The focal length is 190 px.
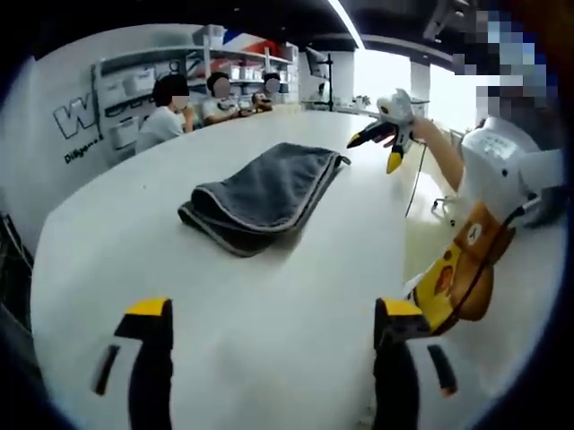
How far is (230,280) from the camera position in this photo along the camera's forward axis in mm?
205

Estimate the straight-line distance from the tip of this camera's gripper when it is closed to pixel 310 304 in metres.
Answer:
0.079

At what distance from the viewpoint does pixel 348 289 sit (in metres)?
0.191

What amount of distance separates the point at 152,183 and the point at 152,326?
1.657 feet

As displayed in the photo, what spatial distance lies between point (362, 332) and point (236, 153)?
569mm

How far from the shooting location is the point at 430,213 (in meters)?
1.565

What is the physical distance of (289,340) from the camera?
0.149 m

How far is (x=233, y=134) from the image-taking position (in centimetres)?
80.7

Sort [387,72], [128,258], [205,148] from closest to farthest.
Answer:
[128,258] → [205,148] → [387,72]

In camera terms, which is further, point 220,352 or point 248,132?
point 248,132

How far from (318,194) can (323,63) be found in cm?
218.4

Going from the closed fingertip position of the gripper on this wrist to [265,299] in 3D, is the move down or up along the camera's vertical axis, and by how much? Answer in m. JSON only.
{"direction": "down", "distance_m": 0.041}

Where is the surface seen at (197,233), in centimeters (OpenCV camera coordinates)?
(-13.1, 3.0, 27.2)

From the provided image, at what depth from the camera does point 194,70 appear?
215.4 centimetres

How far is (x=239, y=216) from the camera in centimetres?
23.9

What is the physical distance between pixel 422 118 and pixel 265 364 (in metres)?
0.531

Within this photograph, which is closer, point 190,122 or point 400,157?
point 400,157

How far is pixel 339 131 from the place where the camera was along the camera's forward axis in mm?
832

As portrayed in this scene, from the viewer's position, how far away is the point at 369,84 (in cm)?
409.7

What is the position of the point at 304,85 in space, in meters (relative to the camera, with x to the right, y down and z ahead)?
(0.661, -3.773, 4.587)

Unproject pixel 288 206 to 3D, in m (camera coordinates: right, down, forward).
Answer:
(0.009, -0.011, 0.265)

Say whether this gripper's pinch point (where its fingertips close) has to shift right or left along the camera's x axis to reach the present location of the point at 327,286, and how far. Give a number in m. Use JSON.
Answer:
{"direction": "right", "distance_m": 0.054}

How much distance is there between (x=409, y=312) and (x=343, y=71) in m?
6.262

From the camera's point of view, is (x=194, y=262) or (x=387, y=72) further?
(x=387, y=72)

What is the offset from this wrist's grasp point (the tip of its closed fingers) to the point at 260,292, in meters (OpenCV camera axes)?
(-0.021, 0.035, 0.069)

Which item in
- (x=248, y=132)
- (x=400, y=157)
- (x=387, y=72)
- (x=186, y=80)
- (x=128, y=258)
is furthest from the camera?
(x=387, y=72)

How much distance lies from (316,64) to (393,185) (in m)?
1.966
